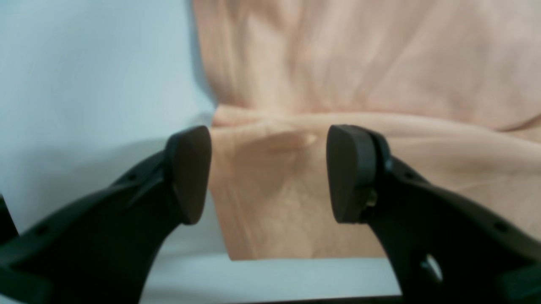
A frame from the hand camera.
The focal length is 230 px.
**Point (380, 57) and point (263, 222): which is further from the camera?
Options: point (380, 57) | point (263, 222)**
point (263, 222)

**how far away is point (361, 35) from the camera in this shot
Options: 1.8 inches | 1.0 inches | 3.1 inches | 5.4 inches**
5.4 inches

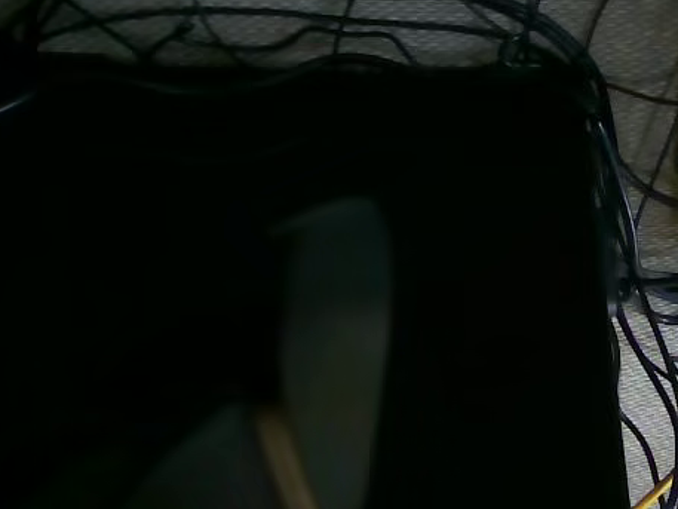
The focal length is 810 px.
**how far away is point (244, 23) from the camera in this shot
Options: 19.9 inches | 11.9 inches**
19.9 inches

